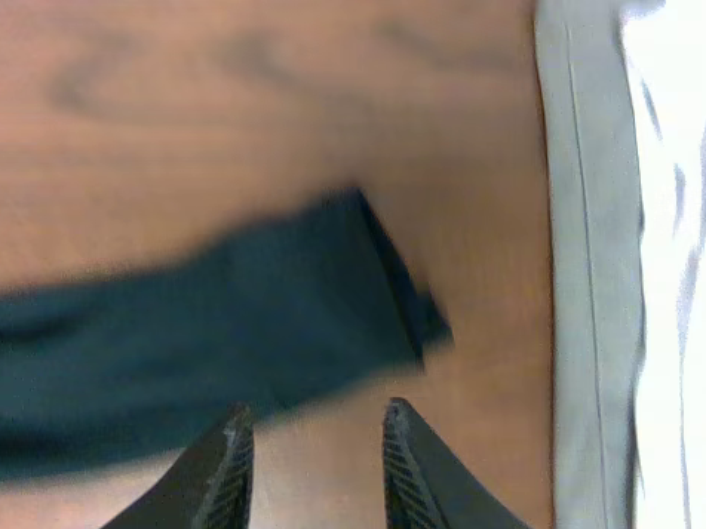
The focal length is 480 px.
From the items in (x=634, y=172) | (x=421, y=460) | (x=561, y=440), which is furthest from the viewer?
(x=634, y=172)

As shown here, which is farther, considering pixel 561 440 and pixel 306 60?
pixel 306 60

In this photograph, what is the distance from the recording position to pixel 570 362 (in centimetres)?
20.9

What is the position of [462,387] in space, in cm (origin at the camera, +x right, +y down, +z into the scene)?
(4.7, 5.3, 21.1)

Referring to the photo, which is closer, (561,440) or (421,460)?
(421,460)

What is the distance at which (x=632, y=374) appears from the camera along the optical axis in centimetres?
20.5

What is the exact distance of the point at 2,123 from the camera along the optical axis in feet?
0.76

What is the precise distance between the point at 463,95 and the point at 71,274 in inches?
8.18

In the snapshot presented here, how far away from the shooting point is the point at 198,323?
213mm

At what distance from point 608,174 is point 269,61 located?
17.1cm

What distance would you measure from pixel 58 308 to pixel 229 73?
0.465 feet

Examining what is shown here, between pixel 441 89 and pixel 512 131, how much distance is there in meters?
0.04

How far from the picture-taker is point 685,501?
184 millimetres

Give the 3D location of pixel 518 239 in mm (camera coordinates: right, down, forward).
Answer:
(75, -12, 227)

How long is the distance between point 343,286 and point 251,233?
5.0cm

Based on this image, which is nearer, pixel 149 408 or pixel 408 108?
pixel 149 408

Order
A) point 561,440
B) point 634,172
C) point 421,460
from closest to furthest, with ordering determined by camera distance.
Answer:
point 421,460
point 561,440
point 634,172

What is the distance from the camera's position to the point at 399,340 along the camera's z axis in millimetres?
215

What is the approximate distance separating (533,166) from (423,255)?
69mm

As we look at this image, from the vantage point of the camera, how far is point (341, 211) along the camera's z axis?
226mm

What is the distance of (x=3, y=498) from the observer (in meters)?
0.19

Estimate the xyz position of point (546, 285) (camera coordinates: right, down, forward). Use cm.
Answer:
(8.6, 0.9, 22.3)

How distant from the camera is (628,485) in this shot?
194 millimetres
